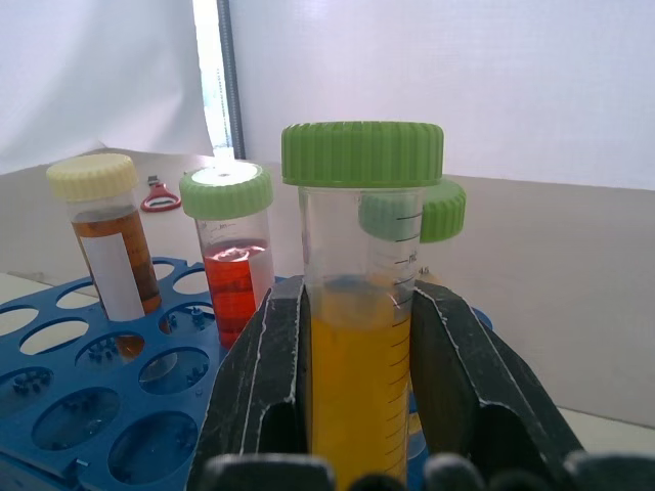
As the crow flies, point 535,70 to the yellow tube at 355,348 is 60.7 cm.
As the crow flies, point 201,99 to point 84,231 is 81.4 cm.
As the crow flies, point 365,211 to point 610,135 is 60.2 cm.
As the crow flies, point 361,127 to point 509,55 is 60.7 cm.
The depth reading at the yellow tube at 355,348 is 8.5 cm.
